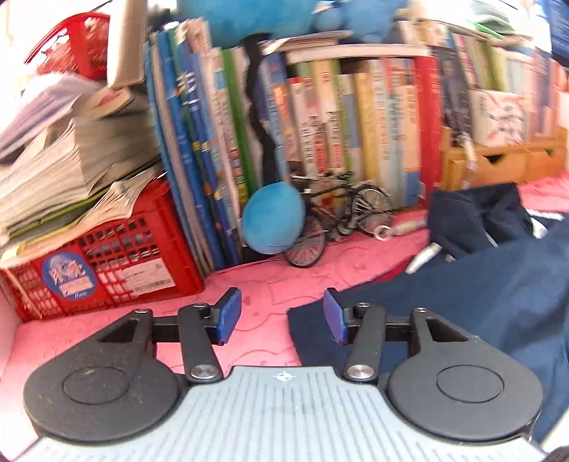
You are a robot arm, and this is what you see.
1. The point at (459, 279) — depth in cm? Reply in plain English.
Close to 18.1 centimetres.
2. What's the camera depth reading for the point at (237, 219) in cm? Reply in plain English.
Roughly 29.5 centimetres.
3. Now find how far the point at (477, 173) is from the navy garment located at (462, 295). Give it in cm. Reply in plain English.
Approximately 25.8 centimetres.
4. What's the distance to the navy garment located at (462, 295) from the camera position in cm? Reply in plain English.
Roughly 16.8 centimetres.
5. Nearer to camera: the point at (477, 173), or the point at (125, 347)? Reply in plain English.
The point at (125, 347), by the look of it.
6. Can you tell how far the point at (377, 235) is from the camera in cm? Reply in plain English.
Somewhere near 29.2 centimetres.
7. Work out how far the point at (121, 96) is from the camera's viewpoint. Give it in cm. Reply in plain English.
20.2 centimetres or so.
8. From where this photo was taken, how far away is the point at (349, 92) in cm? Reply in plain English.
I'd say 30.5 centimetres.
